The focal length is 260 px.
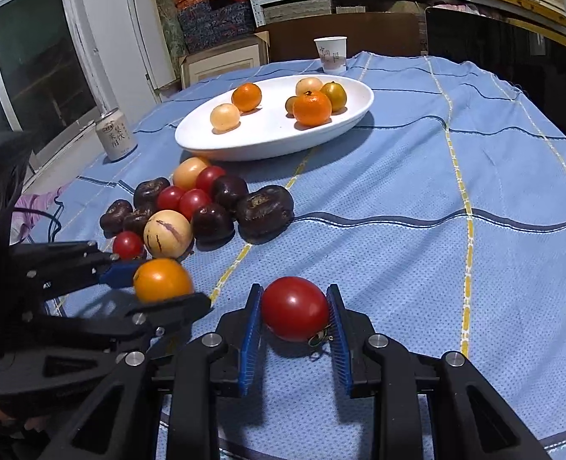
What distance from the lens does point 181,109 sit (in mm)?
516

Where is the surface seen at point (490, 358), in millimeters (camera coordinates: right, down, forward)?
(103, 65, 86)

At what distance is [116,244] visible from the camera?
184 millimetres

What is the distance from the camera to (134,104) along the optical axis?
1.25 m

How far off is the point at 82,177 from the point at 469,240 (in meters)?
0.60

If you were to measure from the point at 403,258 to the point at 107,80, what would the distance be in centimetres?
163.9

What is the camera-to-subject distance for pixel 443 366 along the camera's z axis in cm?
6.0

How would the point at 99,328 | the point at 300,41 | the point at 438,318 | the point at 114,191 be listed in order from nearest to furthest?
the point at 99,328 → the point at 438,318 → the point at 114,191 → the point at 300,41

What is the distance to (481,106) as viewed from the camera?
0.897 feet

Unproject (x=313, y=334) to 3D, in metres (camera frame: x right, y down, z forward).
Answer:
(0.012, 0.044, 0.103)

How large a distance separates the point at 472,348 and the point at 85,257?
230mm

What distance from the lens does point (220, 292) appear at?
16.0cm

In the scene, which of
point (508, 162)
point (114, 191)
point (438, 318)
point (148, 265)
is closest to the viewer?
point (438, 318)

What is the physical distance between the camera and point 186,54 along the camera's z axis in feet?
4.81

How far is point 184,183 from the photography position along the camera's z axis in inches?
9.30

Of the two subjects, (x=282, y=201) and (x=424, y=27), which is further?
(x=424, y=27)

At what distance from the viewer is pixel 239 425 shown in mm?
95

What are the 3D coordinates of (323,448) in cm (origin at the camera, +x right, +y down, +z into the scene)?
(1.6, 9.4, 8.0)

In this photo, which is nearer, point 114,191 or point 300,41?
point 114,191

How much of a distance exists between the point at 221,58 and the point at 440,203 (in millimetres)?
1584

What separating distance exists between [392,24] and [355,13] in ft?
0.65

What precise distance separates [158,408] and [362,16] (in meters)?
1.50

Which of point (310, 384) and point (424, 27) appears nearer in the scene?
point (310, 384)
